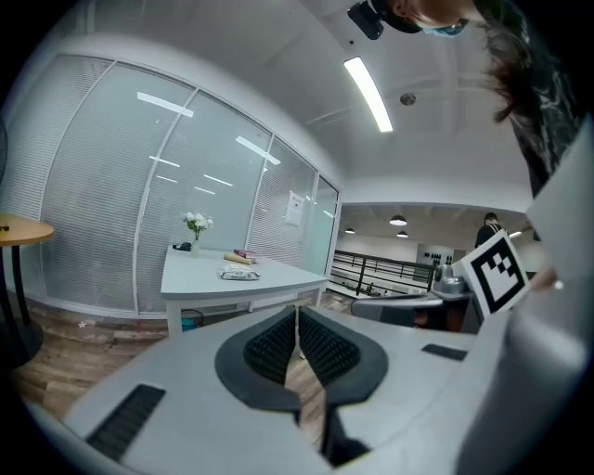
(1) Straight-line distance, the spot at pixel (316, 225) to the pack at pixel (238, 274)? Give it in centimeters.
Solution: About 220.3 cm.
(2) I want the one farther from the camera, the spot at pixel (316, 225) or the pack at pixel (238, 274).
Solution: The spot at pixel (316, 225), by depth.
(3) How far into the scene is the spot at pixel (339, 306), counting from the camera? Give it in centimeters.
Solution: 267.6 cm.
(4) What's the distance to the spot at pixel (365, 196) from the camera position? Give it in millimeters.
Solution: The depth is 2939 mm.
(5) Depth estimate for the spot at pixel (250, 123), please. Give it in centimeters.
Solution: Approximately 145.0 cm.
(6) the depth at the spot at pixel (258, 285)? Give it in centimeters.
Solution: Its depth is about 63.9 cm.
